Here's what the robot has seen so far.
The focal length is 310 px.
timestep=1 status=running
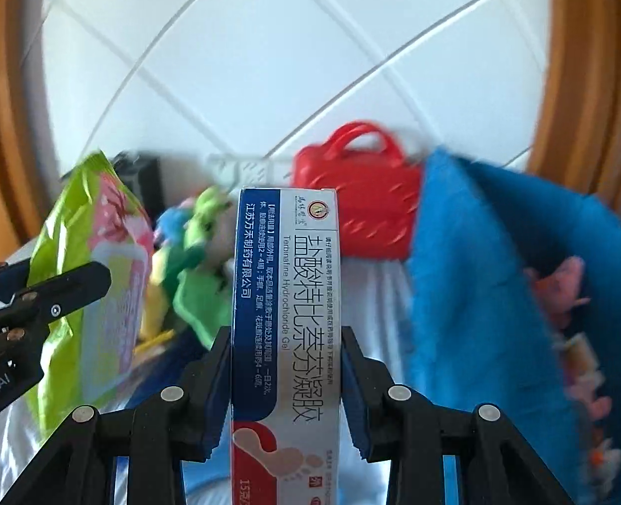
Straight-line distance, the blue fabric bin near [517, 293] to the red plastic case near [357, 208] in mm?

445

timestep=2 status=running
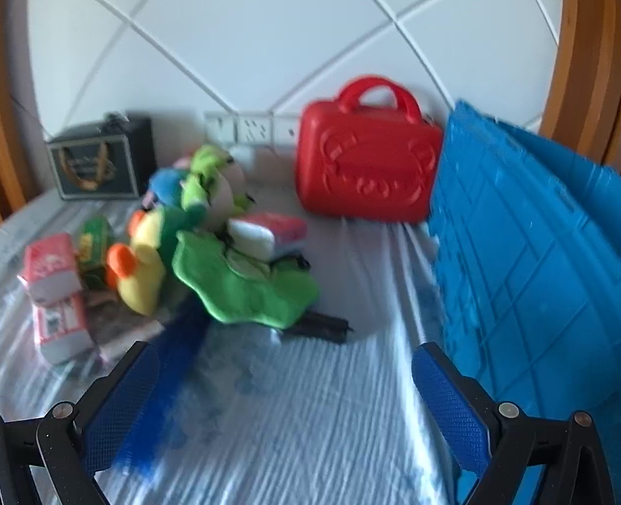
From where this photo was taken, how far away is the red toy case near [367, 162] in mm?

543

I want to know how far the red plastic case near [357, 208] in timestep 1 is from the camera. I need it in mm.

609

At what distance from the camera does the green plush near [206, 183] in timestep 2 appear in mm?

490

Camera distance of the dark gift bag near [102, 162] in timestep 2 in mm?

552

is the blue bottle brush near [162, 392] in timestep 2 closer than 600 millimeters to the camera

yes

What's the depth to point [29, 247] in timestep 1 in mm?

619

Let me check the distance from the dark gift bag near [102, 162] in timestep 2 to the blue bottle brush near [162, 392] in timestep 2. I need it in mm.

529

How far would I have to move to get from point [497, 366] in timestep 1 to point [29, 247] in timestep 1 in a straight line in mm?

1048

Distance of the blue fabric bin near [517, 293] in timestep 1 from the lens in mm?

183

